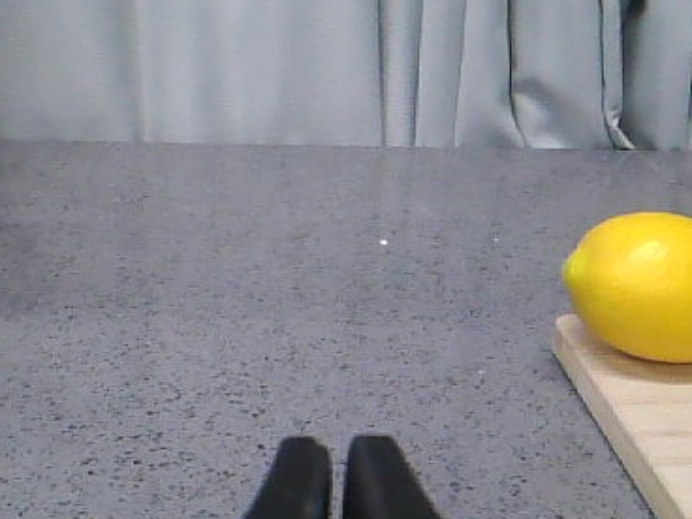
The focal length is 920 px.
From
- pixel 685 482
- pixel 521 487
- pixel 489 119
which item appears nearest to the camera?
pixel 685 482

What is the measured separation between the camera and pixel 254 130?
2.493ft

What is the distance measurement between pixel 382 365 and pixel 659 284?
5.24 inches

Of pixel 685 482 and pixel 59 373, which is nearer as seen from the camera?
pixel 685 482

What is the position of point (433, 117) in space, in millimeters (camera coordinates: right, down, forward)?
(71, -116, 755)

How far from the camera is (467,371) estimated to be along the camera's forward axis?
1.438 ft

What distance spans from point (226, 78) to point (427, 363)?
38.6cm

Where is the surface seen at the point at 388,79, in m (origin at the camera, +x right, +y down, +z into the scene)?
(0.035, -0.147, 0.753)

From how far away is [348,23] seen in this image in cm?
72.2

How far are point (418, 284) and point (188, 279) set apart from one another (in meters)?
0.13

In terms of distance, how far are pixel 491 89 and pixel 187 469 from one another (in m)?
0.47

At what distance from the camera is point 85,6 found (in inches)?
27.78

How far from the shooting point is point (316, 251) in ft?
1.85

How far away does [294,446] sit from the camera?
0.363 ft

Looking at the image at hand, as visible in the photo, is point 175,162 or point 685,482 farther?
point 175,162

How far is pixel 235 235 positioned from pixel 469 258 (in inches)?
5.74

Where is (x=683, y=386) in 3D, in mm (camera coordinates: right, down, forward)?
(143, 54, 396)

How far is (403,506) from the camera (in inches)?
3.66

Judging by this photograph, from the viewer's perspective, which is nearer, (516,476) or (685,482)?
(685,482)

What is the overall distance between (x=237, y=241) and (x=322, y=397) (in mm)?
183

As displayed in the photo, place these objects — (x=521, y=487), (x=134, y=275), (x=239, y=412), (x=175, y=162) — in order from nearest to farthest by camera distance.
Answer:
(x=521, y=487) < (x=239, y=412) < (x=134, y=275) < (x=175, y=162)

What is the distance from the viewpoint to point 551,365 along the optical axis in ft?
1.46

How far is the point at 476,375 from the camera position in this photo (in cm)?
43.5
